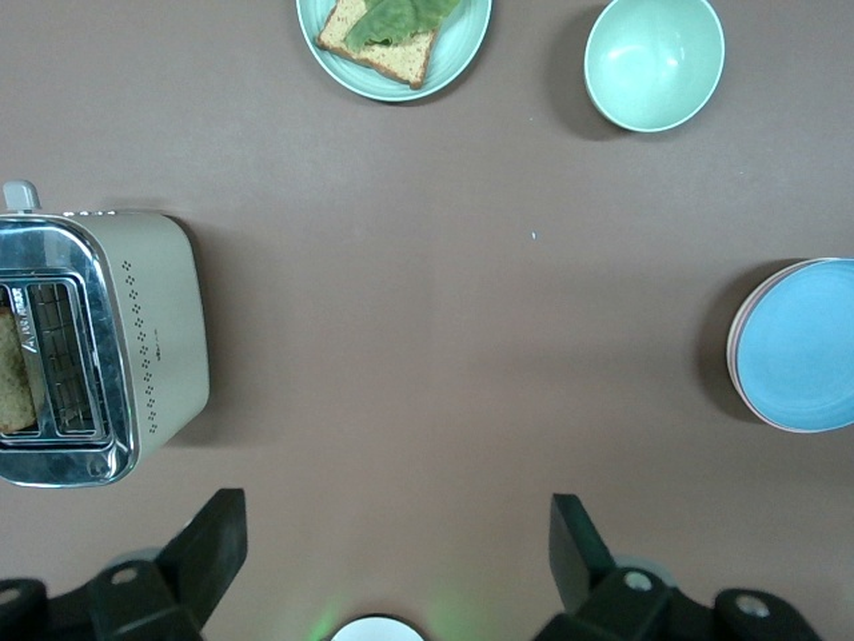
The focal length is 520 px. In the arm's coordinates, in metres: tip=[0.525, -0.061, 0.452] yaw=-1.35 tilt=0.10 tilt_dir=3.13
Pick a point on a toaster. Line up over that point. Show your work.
Toaster: pixel (102, 330)
Spot straight below the gripper: (431, 306)
Gap right in the image ≈ -0.280 m
Gap up in the image ≈ 0.012 m (measured in the arm's xy plane; from this camera angle, the point appears below the landing spot)
Image right, in the arm's axes = (cos(yaw), sin(yaw)) = (cos(-1.35), sin(-1.35)) = (0.219, -0.976)
Image up, in the arm's axes = (-sin(yaw), cos(yaw)) = (0.976, 0.219)
Move = gap right · image right + gap up · image up = -0.280 · (0.219, -0.976) + 0.012 · (0.976, 0.219) = (-0.050, 0.276) m
New position = tip + move = (0.525, -0.061) + (-0.050, 0.276) = (0.475, 0.215) m
Distance to move = √((-0.050)² + 0.276²) = 0.280 m
Lined up before moving (within 0.02 m)? 0.280 ≥ 0.02, so no
